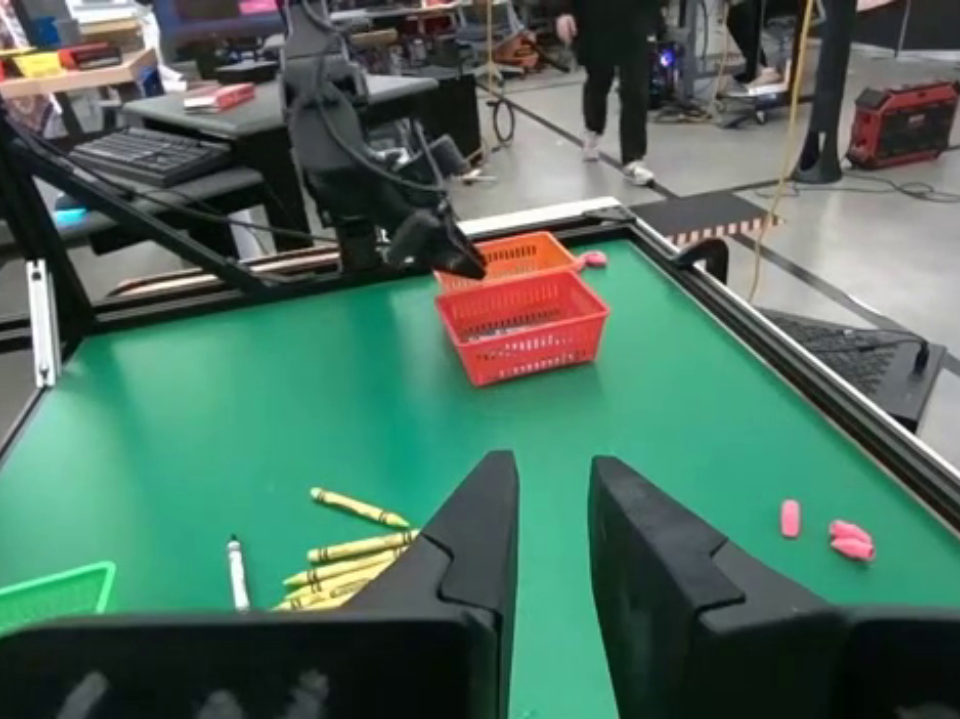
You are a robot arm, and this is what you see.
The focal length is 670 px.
fingertips to the yellow crayon near (x=322, y=494), full move in tool frame pls
Answer:
Shift 14.4 centimetres to the left, 22.1 centimetres down and 36.2 centimetres forward.
